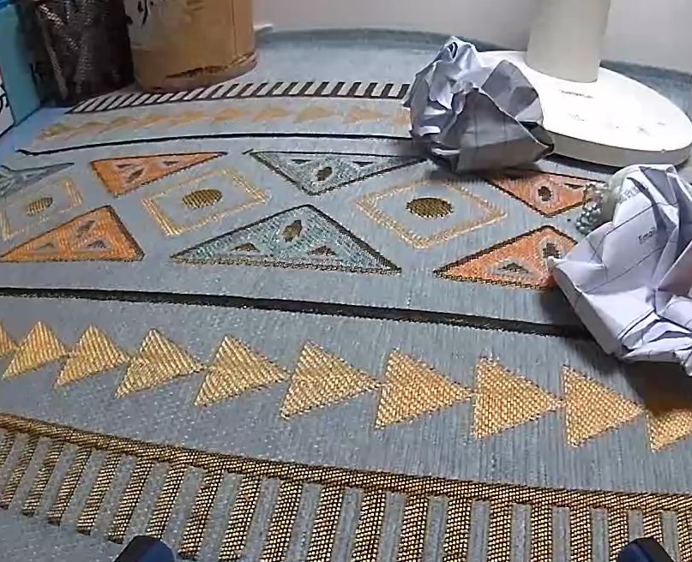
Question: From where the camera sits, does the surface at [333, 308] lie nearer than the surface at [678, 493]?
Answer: nope

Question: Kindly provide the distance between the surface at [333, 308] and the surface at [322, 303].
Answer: roughly 0.4 cm

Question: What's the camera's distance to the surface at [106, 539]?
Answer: roughly 11.3 cm

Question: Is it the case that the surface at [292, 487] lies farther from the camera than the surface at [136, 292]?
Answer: nope

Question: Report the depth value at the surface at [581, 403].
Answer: roughly 13.9 cm

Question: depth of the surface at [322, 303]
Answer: roughly 17.5 cm

